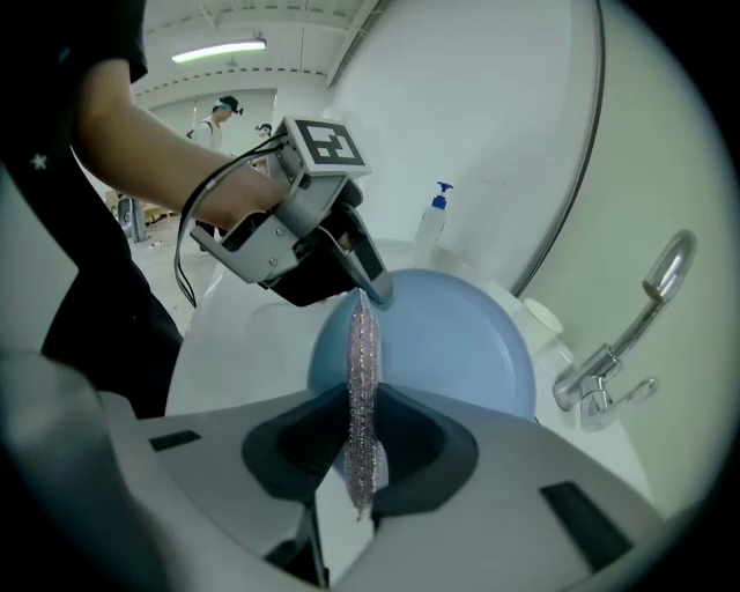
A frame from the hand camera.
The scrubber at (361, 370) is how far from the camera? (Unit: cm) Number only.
9.9

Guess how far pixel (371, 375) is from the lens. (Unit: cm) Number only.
9.9

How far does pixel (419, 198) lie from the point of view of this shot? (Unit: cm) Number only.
52.1

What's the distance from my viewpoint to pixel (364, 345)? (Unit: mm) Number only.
104

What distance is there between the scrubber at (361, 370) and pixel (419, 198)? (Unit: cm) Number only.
58.9

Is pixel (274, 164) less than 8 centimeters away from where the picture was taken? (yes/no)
no

